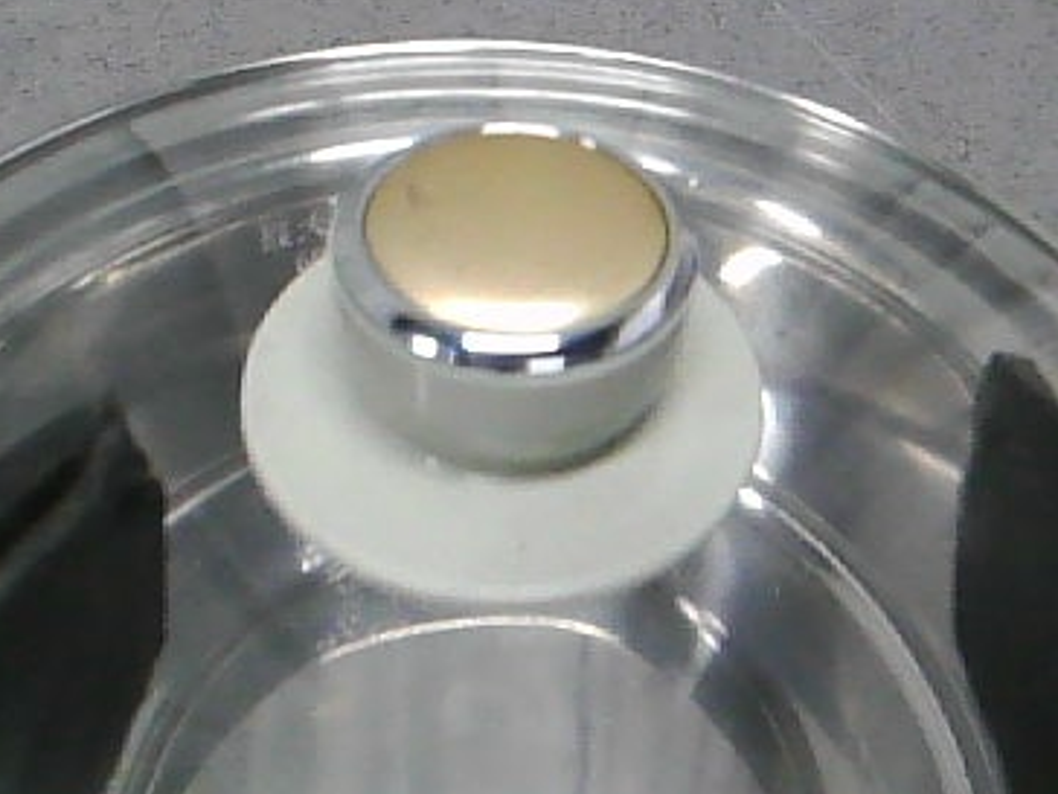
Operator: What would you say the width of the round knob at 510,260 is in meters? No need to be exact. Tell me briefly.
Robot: Close to 0.04 meters.
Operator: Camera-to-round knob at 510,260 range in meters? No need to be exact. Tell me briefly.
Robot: Estimated at 0.17 meters.
